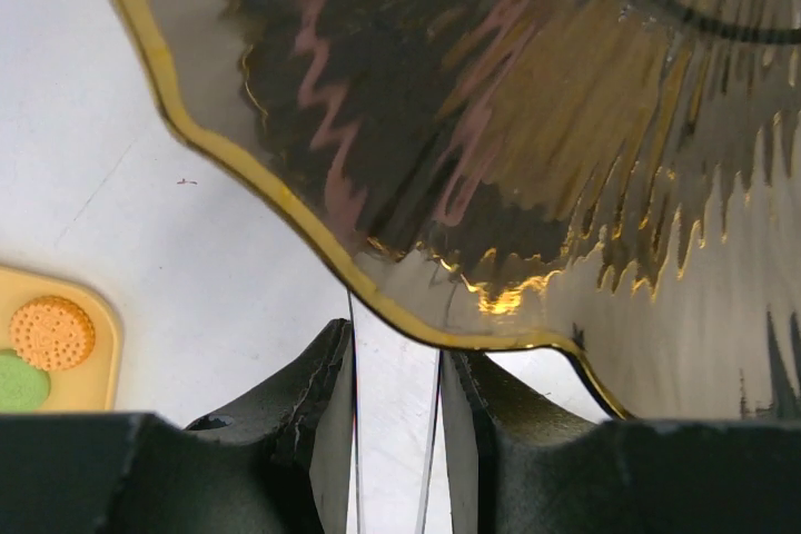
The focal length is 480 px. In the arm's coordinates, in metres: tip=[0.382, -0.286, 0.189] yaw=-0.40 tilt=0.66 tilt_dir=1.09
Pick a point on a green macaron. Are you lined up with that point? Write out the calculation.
Green macaron: pixel (10, 384)
Where the gripper would land if lowered straight down: (387, 244)
Offset right in the image ≈ -0.244 m
Offset up in the image ≈ -0.087 m
Image right, in the arm's axes = (cos(yaw), sin(yaw)) = (cos(-0.40), sin(-0.40)) = (0.921, -0.389)
Image up, in the arm's axes = (-sin(yaw), cos(yaw)) = (0.389, 0.921)
Move = offset right * image right + offset up * image up = -0.244 * (0.921, -0.389) + (-0.087) * (0.389, 0.921) = (-0.259, 0.015) m
Goal = tip + move = (0.382, -0.286) + (-0.259, 0.015) = (0.123, -0.271) m
Distance to move = sqrt((-0.259)^2 + 0.015^2) = 0.259 m
Lined up (within 0.02 m)? 0.259 >= 0.02, so no
